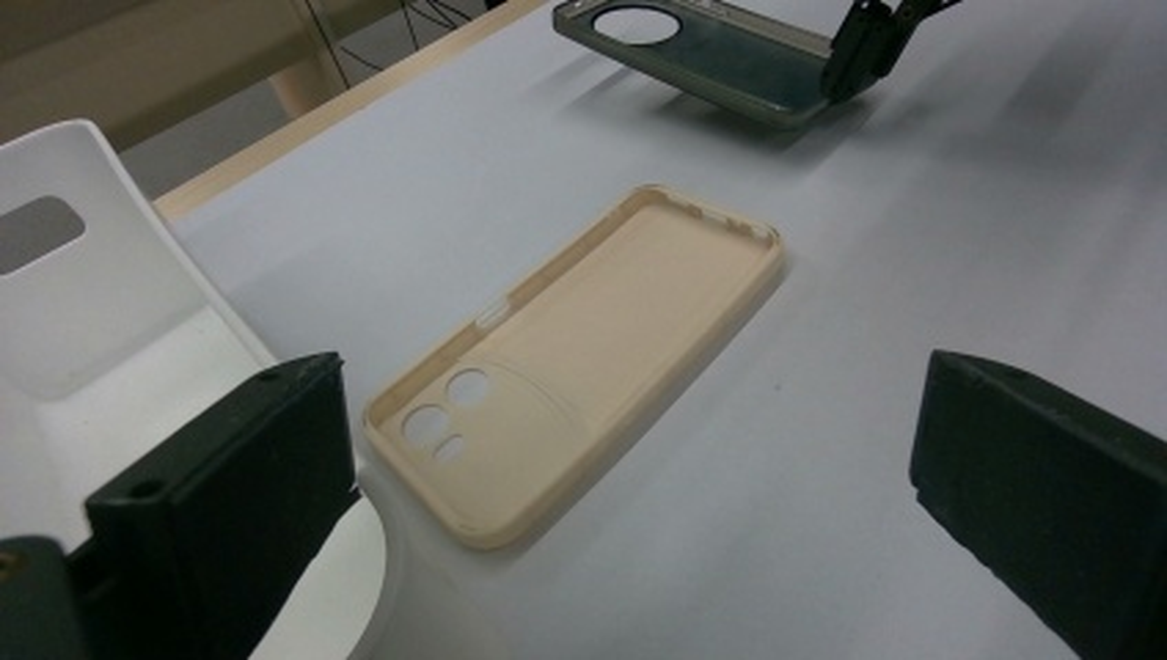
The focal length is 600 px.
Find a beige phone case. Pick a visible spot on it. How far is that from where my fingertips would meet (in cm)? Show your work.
Where the fingertips would meet: at (633, 370), depth ≈ 11.4 cm
Beige phone case: at (532, 397), depth ≈ 22.1 cm
Ahead = object depth − fingertip depth = 22.1 − 11.4 = 10.7 cm
Right of the fingertips ≈ -2.8 cm
Down from the fingertips ≈ 1.7 cm
Distance = √(ahead² + right² + down²) = √(10.7² + (-2.8)² + 1.7²) = 11.2 cm
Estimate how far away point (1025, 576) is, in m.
0.07
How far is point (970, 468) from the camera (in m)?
0.08
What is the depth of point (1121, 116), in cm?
27.3
